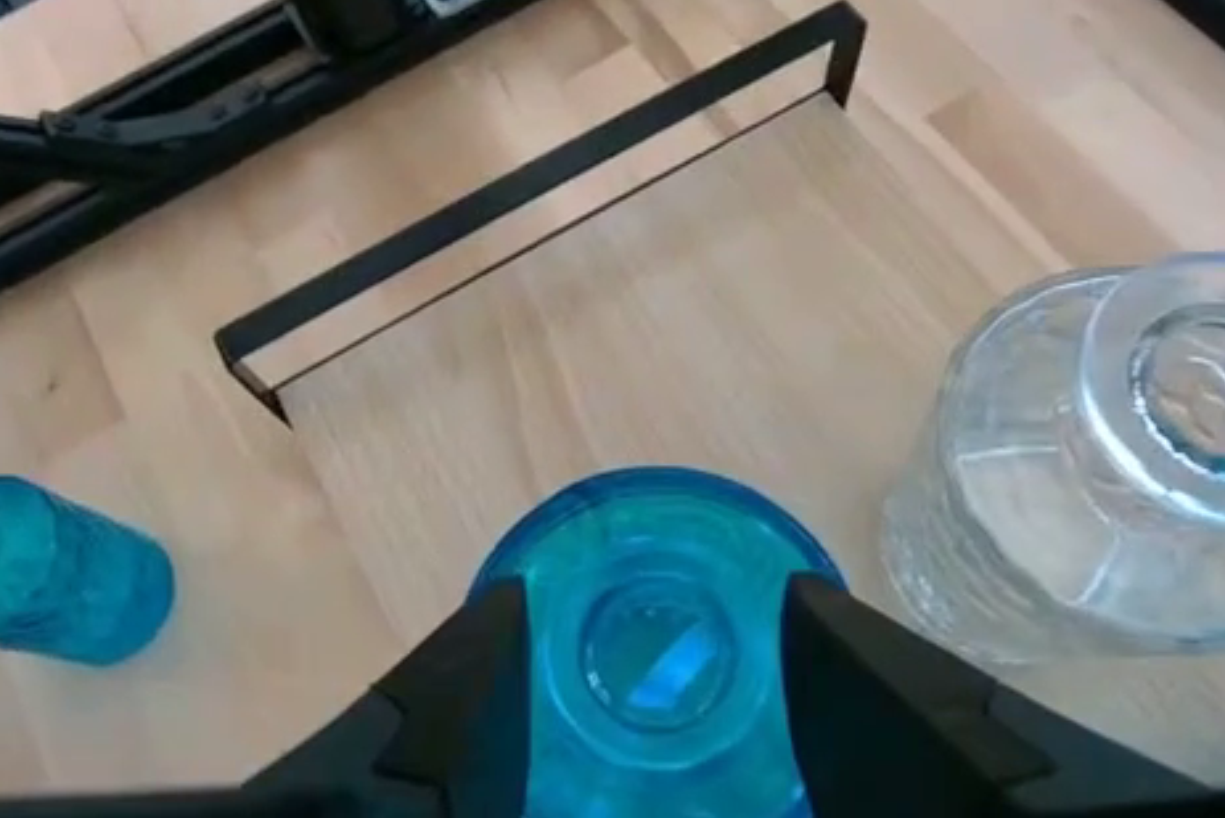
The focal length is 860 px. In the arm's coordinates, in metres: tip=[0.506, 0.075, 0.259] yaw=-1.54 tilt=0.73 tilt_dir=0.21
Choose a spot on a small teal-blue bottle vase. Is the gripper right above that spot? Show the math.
Small teal-blue bottle vase: at (19, 565)
Spot straight below the gripper: (668, 639)
Offset right in the image ≈ -0.240 m
Offset up in the image ≈ 0.052 m
Image right, in the arm's axes = (cos(yaw), sin(yaw)) = (cos(-1.54), sin(-1.54)) = (0.031, -1.000)
Image up, in the arm's axes = (-sin(yaw), cos(yaw)) = (1.000, 0.031)
Move = offset right × image right + offset up × image up = -0.240 × (0.031, -1.000) + 0.052 × (1.000, 0.031) = (0.045, 0.242) m
Goal = tip + move = (0.506, 0.075) + (0.045, 0.242) = (0.551, 0.317) m
Length of the move = √(0.045² + 0.242²) = 0.246 m
Lined up (within 0.02 m)? 0.246 ≥ 0.02, so no
